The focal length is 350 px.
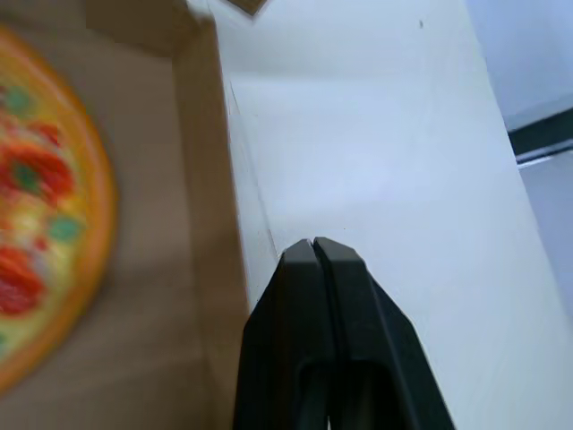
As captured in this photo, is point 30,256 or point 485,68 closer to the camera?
point 30,256

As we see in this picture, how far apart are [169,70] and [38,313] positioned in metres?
0.139

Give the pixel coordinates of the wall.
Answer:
(210, 179)

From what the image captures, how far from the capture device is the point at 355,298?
0.067 meters

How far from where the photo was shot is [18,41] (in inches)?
6.00

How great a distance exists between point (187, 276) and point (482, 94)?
1.364ft

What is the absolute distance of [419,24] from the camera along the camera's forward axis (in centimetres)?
37.3

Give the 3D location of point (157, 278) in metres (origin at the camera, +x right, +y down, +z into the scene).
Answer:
(-0.065, 0.031, 0.173)

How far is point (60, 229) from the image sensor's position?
0.477ft

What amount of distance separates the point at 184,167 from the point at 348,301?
0.490ft

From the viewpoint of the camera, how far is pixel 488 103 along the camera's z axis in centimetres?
42.8

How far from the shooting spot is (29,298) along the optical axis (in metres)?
0.133

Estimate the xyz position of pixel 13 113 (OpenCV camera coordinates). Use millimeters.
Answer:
(-114, -43, 145)

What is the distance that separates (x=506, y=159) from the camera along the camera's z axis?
0.426 m

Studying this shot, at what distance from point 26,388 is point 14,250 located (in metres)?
0.054

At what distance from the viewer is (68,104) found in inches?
6.18

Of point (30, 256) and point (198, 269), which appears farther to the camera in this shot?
point (198, 269)

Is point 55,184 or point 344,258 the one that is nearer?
point 344,258
